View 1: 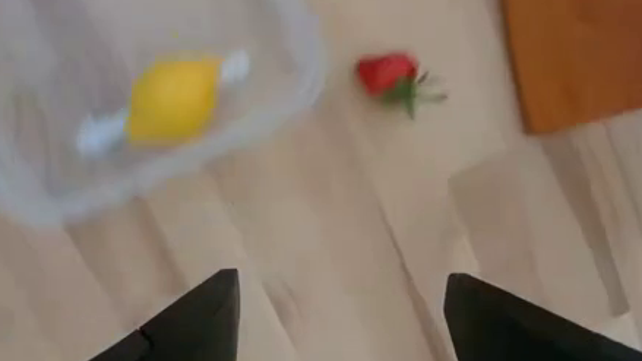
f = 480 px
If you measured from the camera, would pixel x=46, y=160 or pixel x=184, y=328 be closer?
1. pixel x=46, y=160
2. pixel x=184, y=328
2.
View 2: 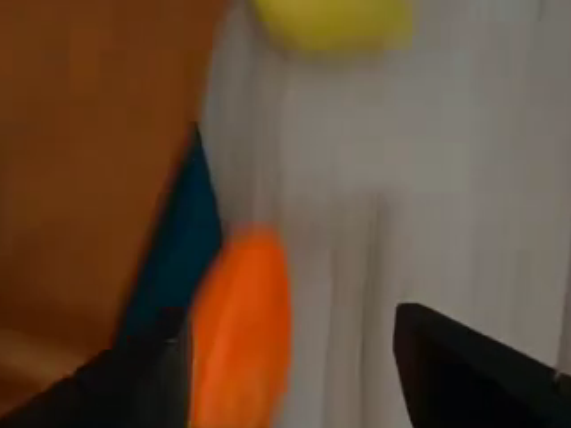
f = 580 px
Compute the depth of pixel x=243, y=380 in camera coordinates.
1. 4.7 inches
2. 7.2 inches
2.
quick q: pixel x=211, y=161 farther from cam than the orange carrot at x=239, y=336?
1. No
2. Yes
2.
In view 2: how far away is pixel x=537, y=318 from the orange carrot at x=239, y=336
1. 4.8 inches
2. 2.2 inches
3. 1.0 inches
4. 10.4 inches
1.
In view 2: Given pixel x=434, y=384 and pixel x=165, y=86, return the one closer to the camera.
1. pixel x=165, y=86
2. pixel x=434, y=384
2.
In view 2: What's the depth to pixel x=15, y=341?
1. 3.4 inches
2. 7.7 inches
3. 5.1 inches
2.
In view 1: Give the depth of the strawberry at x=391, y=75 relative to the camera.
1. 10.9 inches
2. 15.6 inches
1.
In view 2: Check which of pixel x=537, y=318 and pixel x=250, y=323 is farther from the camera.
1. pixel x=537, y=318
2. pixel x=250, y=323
1.
